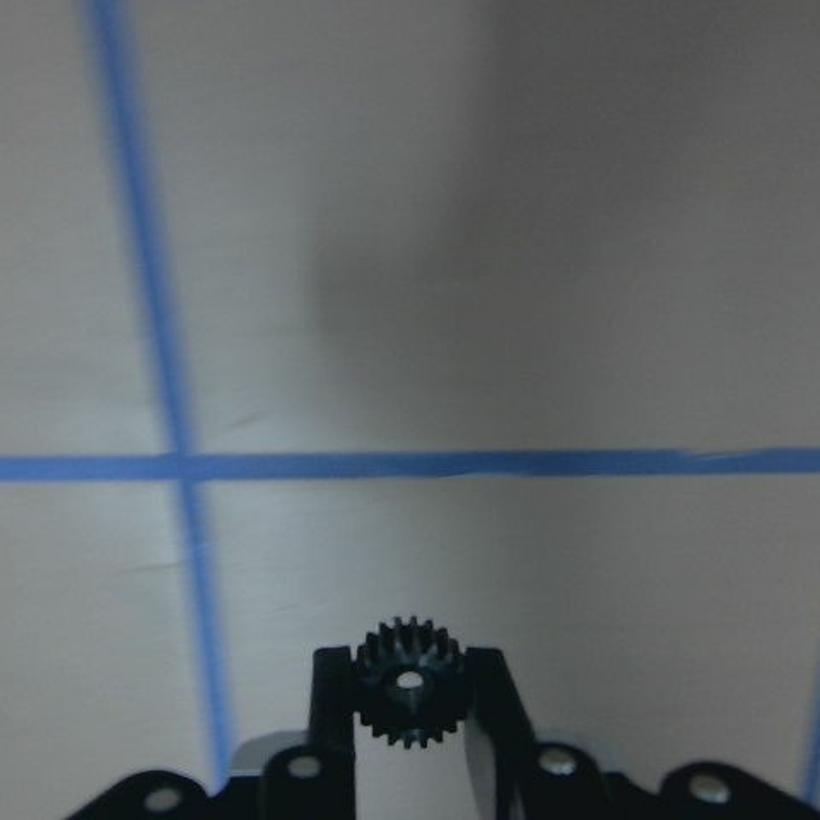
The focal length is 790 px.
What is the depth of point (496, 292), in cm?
24.9
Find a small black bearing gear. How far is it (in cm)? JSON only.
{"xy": [407, 667], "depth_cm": 14.9}
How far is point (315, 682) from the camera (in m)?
0.14
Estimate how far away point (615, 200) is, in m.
0.24
